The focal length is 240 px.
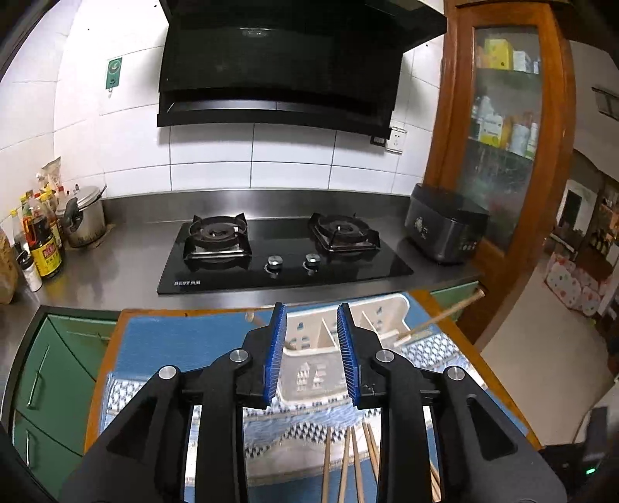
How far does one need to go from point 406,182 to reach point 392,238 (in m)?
0.361

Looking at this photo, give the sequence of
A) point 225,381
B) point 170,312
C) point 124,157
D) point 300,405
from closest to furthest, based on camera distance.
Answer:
point 225,381 < point 300,405 < point 170,312 < point 124,157

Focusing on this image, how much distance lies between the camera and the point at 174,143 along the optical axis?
2.380 feet

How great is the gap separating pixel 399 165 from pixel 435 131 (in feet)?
0.933

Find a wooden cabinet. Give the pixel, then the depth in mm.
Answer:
(502, 155), 698 mm

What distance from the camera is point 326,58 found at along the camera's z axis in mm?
637

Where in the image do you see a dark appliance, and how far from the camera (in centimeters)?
(445, 228), 71.9 centimeters

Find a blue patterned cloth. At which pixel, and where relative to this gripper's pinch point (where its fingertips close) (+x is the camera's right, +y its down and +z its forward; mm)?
[174, 340], offset (-260, 136, 244)

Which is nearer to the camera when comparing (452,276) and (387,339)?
(387,339)

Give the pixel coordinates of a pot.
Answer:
(86,221)

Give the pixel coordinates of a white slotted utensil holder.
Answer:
(371, 320)

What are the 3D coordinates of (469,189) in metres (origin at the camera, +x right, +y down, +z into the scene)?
(0.724, -0.281, 0.900)

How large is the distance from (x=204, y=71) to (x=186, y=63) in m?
0.079

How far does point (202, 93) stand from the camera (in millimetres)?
631

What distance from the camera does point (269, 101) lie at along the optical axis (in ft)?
2.364

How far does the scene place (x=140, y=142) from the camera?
67.1 centimetres

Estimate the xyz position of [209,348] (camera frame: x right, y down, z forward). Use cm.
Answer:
(-18.6, 17.7, 37.7)

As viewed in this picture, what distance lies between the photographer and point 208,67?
1.814 feet

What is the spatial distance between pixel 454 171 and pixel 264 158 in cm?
86.9

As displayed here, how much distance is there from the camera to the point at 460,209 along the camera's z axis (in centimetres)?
66.3

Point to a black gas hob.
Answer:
(278,251)

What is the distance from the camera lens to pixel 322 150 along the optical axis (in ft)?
2.990

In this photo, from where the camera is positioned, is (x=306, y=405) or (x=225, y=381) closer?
(x=225, y=381)
